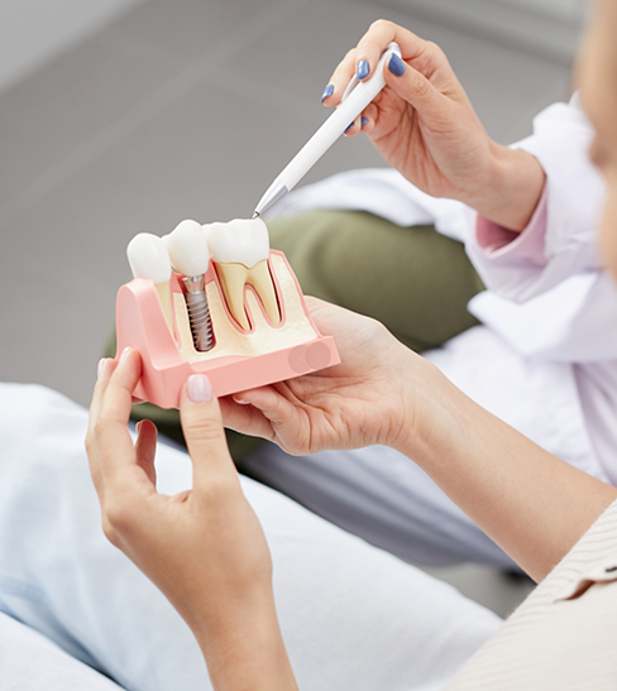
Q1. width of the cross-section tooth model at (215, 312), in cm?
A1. Around 9.7 cm across.

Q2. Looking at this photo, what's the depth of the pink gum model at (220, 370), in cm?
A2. Roughly 50.4 cm.

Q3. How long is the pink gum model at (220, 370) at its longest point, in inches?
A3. Probably 3.7 in.

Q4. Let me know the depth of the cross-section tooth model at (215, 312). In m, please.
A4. 0.538 m, roughly.

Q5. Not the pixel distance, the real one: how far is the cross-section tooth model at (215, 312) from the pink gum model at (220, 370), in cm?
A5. approx 4.3 cm

